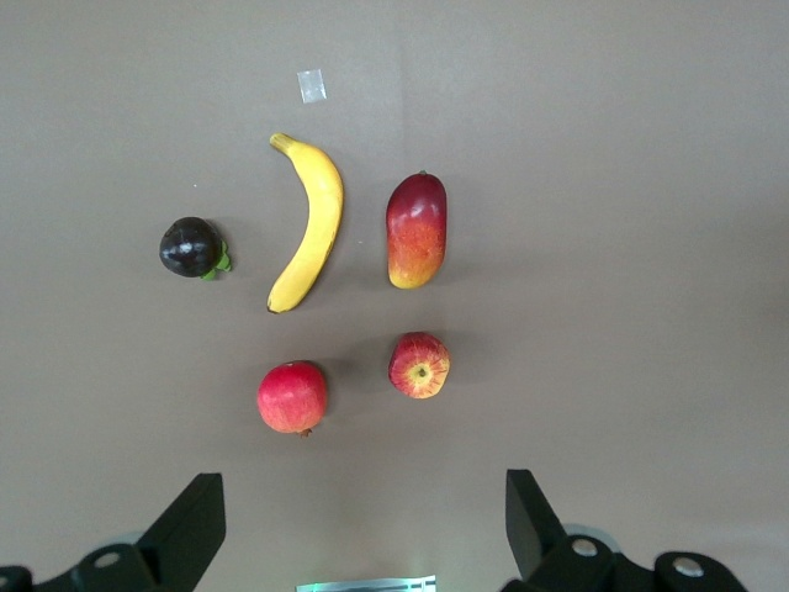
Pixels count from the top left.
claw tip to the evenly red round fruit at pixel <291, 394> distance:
37 centimeters
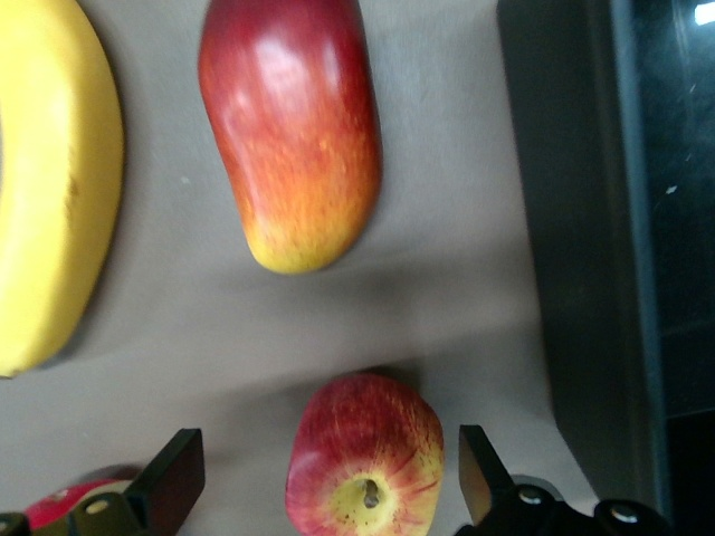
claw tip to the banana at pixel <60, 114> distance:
16 centimeters
